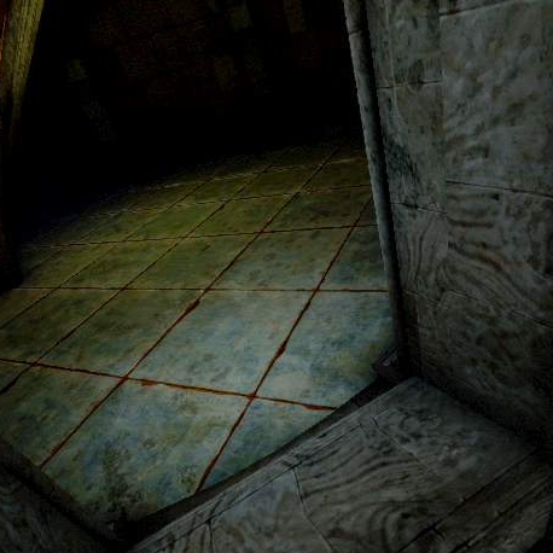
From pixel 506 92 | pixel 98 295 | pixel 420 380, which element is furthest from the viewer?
pixel 98 295

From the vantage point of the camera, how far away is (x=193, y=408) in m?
2.39

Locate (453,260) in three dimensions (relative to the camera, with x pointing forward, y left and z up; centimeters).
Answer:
(122, -58, 5)

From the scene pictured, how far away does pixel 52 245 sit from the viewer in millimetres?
6458

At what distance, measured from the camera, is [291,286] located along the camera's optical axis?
3296 millimetres

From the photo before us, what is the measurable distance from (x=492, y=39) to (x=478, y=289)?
0.67 metres

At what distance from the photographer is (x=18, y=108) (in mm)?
6072

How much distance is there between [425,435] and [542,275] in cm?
81

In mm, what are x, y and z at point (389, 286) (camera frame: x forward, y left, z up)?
(1536, -463, -48)

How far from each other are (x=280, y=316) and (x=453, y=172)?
79.8 inches

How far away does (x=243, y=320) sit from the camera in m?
3.07

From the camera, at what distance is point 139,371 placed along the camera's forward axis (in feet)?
9.53

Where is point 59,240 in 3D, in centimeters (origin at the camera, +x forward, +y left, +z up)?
(658, 340, 51)

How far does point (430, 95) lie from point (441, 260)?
0.50 m

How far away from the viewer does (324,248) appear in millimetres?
3728

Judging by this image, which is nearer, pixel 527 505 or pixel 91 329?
pixel 527 505

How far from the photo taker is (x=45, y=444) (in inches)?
99.2

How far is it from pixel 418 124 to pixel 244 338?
2061 millimetres

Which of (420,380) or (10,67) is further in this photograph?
(10,67)

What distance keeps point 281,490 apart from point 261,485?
0.10 m

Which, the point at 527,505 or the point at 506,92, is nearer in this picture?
the point at 506,92

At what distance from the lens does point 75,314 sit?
4066mm

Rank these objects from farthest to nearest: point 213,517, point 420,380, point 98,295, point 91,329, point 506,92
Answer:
point 98,295 > point 91,329 > point 420,380 > point 213,517 > point 506,92
